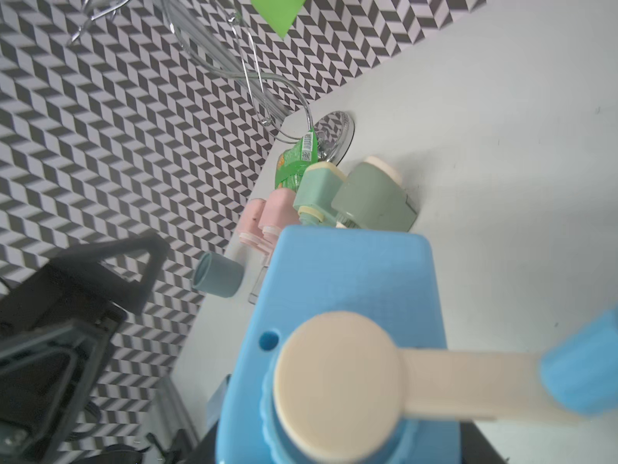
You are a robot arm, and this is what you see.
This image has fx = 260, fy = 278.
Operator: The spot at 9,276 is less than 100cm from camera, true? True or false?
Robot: True
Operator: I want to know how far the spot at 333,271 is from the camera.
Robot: Approx. 8.3cm
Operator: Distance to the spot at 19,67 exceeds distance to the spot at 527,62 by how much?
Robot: Approx. 20.5cm
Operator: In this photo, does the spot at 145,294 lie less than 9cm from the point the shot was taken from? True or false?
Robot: False
